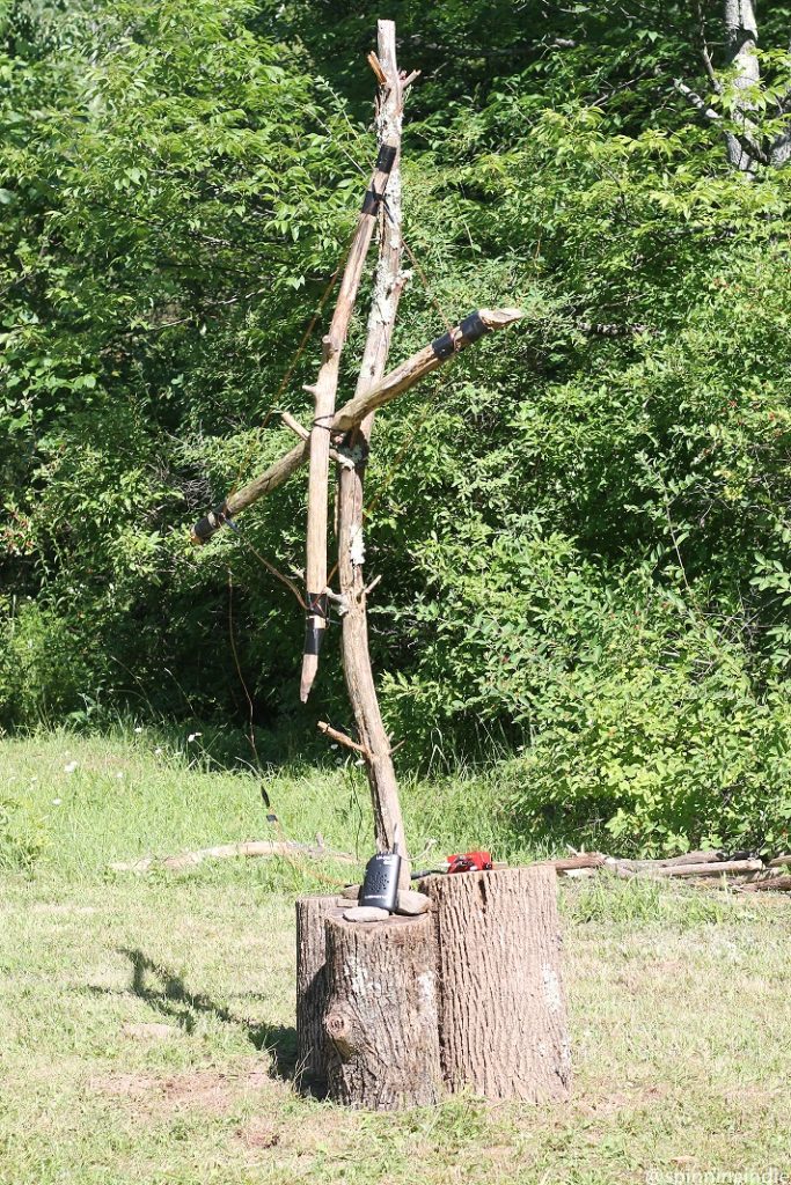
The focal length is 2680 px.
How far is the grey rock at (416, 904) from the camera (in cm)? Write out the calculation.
Edge pixels: (397, 903), (432, 903)
Actual size ≈ 10.9 cm
Size in pixels = 432 − 397 = 35 px
Distance from the camera = focal length × actual size ÷ size in pixels = 2680 × 10.9 ÷ 35 = 834.6 cm
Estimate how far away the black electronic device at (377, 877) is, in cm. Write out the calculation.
Edge pixels: (393, 848), (388, 912)
Actual size ≈ 19.9 cm
Size in pixels = √((393 − 388)² + (912 − 848)²) = 64 px
Distance from the camera = focal length × actual size ÷ size in pixels = 2680 × 19.9 ÷ 64 = 833.3 cm
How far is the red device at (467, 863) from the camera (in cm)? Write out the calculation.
Edge pixels: (446, 864), (492, 859)
Actual size ≈ 14.8 cm
Size in pixels = √((492 − 446)² + (864 − 859)²) = 46 px
Distance from the camera = focal length × actual size ÷ size in pixels = 2680 × 14.8 ÷ 46 = 862.3 cm
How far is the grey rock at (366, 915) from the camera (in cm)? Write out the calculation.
Edge pixels: (342, 914), (389, 915)
Actual size ≈ 14.6 cm
Size in pixels = √((389 − 342)² + (915 − 914)²) = 47 px
Distance from the camera = focal length × actual size ÷ size in pixels = 2680 × 14.6 ÷ 47 = 832.5 cm
